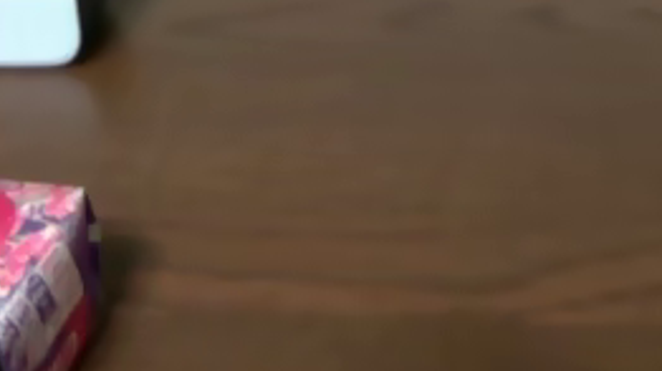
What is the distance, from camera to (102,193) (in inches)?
15.42

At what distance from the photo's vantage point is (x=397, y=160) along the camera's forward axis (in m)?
0.401

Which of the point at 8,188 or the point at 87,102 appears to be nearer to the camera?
the point at 8,188

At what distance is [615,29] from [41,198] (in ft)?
1.186

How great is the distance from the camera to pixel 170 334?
32.0cm

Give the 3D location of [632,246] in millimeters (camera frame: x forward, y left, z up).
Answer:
(345, -130, -26)

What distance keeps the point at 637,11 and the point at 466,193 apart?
0.759 ft

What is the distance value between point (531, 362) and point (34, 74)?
1.075 feet

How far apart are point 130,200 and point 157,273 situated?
0.053 metres

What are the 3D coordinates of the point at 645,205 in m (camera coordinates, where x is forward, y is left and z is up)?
(0.364, -0.143, -0.009)

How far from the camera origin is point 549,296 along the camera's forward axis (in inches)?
12.76

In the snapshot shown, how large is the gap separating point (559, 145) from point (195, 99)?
19.6cm

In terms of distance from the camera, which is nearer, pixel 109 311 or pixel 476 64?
pixel 109 311

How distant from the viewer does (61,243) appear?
285mm

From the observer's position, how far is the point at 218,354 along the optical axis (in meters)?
0.311

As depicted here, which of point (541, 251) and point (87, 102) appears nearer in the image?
point (541, 251)

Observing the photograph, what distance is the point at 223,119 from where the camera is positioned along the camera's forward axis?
43.6 cm

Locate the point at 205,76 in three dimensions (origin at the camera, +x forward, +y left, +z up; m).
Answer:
(0.470, 0.070, 0.063)

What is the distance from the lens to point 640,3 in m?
0.526

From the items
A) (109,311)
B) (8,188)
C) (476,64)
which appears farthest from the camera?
(476,64)

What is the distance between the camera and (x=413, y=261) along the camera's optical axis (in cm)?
34.5

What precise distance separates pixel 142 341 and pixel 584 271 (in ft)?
0.577

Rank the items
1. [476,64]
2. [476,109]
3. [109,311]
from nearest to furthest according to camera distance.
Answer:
1. [109,311]
2. [476,109]
3. [476,64]
